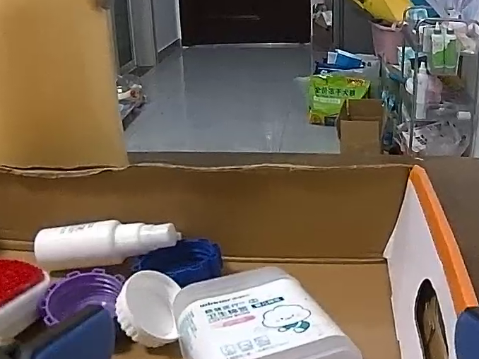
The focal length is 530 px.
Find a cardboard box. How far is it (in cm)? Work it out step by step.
Pixel: (361, 118)
Edges: (337, 125), (381, 127)
Span in the image = sqrt((381 - 337)**2 + (127 - 125)**2) = 44 px
True span ~ 17.1 cm
Depth = focal length * true span / span in the image = 530 * 17.1 / 44 = 206.0 cm
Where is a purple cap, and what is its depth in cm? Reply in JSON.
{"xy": [90, 287], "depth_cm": 28.6}
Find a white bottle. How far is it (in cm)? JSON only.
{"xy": [82, 245], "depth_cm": 30.9}
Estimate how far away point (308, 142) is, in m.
2.572
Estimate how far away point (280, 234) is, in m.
0.332
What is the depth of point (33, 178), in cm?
32.7
